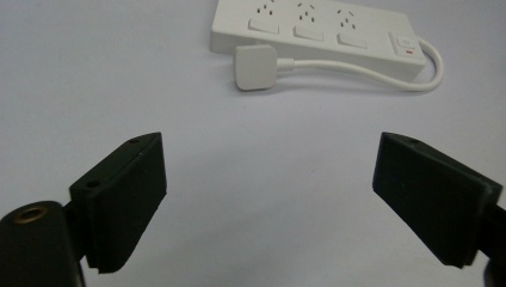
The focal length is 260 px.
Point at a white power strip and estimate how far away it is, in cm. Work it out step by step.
Position in the image: (322, 30)
Endpoints: (215, 17), (421, 49)
Size in pixels = √((421 − 215)² + (49 − 17)²) = 208 px
True size ≈ 20.9 cm
Distance from the camera = focal length × true size / size in pixels = 260 × 20.9 / 208 = 26.1 cm
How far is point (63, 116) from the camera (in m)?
0.20
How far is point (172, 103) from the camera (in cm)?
22.0
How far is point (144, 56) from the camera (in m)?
0.24
